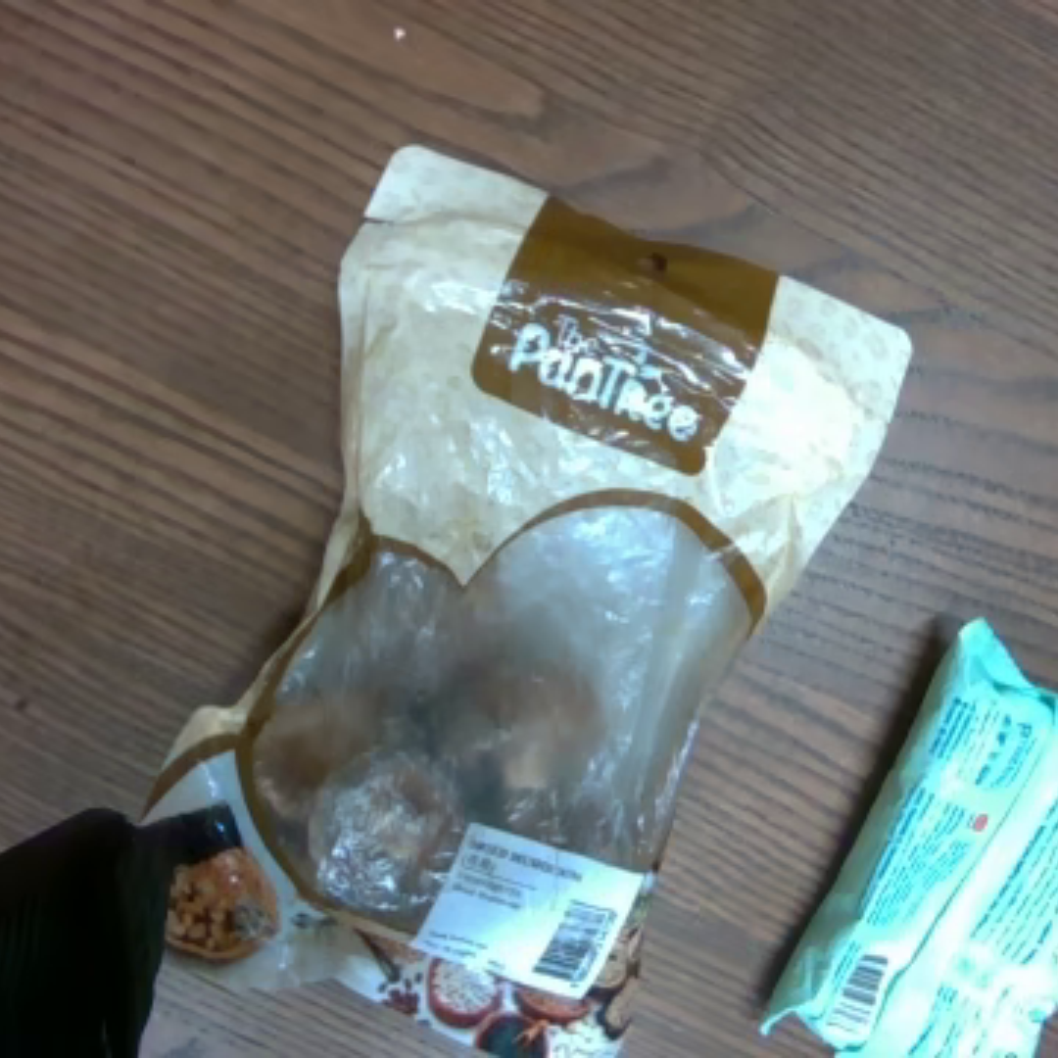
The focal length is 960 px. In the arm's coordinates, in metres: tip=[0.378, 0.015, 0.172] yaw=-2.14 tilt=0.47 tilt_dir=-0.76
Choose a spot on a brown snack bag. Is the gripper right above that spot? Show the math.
Brown snack bag: at (621, 398)
Going straight down, the gripper lands at: (550, 667)
Error right in the image ~ 0.018 m
Error up in the image ~ 0.070 m
Image right, in the arm's axes = (cos(yaw), sin(yaw)) = (cos(-2.14), sin(-2.14)) = (-0.539, -0.842)
Image up, in the arm's axes = (-sin(yaw), cos(yaw)) = (0.842, -0.539)
Move = error right * image right + error up * image up = 0.018 * (-0.539, -0.842) + 0.070 * (0.842, -0.539) = (0.049, -0.053) m
Target = tip + move = (0.378, 0.015) + (0.049, -0.053) = (0.427, -0.038) m
Distance to move = sqrt(0.049**2 + (-0.053)**2) = 0.072 m
Lined up (within 0.02 m)? 0.072 >= 0.02, so no
